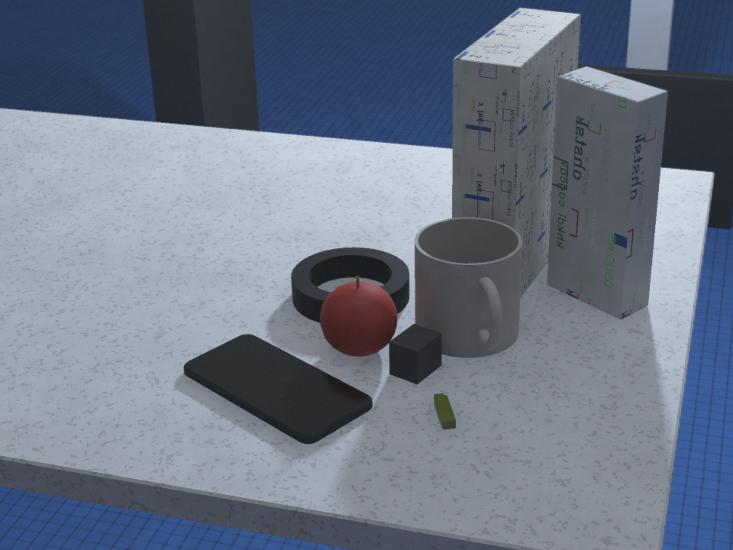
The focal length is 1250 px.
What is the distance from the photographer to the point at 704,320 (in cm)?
280.0

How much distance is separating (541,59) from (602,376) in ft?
0.896

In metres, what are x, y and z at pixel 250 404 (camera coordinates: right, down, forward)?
(-0.091, 0.102, 0.987)

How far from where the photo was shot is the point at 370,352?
104.4 cm

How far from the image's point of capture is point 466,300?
1.030 metres

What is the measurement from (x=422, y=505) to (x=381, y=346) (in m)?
0.193

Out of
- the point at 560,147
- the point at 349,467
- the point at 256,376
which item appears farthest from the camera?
the point at 560,147

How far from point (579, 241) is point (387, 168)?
1.177 ft

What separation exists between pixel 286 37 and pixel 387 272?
12.163 ft

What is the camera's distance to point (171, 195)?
136.7cm

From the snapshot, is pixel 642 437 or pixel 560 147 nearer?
pixel 642 437

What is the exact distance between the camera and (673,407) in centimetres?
98.3

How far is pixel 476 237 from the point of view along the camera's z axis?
43.26 inches

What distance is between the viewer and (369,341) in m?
1.033

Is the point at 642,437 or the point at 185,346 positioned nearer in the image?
the point at 642,437

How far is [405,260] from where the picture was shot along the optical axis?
1216 mm

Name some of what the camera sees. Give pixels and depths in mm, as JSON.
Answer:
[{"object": "box", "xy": [605, 189], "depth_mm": 1069}]

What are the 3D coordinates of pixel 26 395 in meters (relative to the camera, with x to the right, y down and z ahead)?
(-0.277, 0.098, 1.022)
